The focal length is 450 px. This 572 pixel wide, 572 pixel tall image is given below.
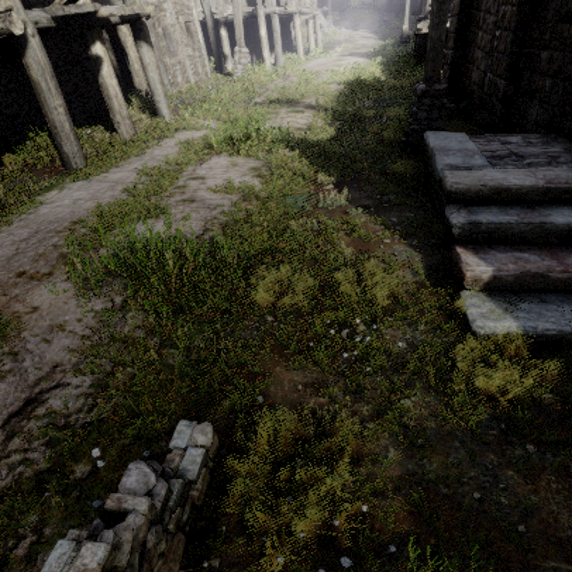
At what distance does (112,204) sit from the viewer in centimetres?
742

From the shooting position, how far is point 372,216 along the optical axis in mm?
6862

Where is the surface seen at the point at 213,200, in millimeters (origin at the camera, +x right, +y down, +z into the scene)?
(-1110, -1287, 7321)

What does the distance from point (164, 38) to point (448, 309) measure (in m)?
17.8

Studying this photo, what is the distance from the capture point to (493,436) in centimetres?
339

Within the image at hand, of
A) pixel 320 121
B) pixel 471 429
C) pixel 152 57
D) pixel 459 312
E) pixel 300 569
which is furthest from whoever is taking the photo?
pixel 152 57

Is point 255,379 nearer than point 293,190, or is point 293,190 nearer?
point 255,379

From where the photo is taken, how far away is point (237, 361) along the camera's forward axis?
427cm

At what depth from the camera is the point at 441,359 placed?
3992 millimetres

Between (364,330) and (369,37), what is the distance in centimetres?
4516

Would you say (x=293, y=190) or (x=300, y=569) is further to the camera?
(x=293, y=190)

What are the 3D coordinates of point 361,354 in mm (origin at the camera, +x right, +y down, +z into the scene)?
(726, 665, 4207)

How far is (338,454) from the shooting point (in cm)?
326

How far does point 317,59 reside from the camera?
27784 mm

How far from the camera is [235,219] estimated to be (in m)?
6.72

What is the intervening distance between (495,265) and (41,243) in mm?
5739

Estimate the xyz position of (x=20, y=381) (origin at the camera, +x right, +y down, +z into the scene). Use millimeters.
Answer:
(-2351, 868, 4076)

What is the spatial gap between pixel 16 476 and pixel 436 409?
3.22 m

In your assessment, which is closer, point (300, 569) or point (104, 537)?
point (104, 537)

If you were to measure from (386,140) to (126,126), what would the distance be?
6.24 metres

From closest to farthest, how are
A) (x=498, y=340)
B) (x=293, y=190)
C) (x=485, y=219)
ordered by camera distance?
(x=498, y=340) → (x=485, y=219) → (x=293, y=190)

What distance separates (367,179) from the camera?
27.7 feet

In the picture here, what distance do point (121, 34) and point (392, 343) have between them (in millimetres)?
15773
